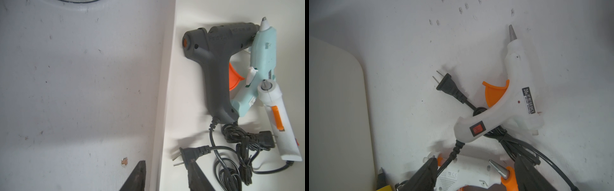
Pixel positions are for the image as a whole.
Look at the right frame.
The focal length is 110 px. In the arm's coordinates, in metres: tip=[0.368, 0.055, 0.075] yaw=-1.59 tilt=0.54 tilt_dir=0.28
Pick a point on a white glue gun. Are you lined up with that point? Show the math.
White glue gun: at (516, 79)
Spot straight below the gripper: (474, 138)
Error right in the image ≈ 0.052 m
Error up in the image ≈ 0.074 m
Image right, in the arm's axes = (cos(yaw), sin(yaw)) = (cos(-1.59), sin(-1.59)) = (-0.019, -1.000)
Image up, in the arm's axes = (-sin(yaw), cos(yaw)) = (1.000, -0.019)
Move = error right · image right + error up · image up = 0.052 · (-0.019, -1.000) + 0.074 · (1.000, -0.019) = (0.073, -0.053) m
New position = tip + move = (0.368, 0.055) + (0.073, -0.053) = (0.441, 0.002) m
Length of the move = √(0.073² + (-0.053)²) = 0.090 m
Lined up (within 0.02 m)? 0.090 ≥ 0.02, so no
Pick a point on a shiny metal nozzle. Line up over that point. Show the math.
Shiny metal nozzle: at (512, 33)
Spot straight below the gripper: (474, 138)
Error right in the image ≈ 0.051 m
Error up in the image ≈ 0.135 m
Image right, in the arm's axes = (cos(yaw), sin(yaw)) = (cos(-1.59), sin(-1.59)) = (-0.019, -1.000)
Image up, in the arm's axes = (-sin(yaw), cos(yaw)) = (1.000, -0.019)
Move = error right · image right + error up · image up = 0.051 · (-0.019, -1.000) + 0.135 · (1.000, -0.019) = (0.134, -0.054) m
New position = tip + move = (0.368, 0.055) + (0.134, -0.054) = (0.502, 0.001) m
Length of the move = √(0.134² + (-0.054)²) = 0.144 m
Already lined up (within 0.02 m)? 0.144 ≥ 0.02, so no
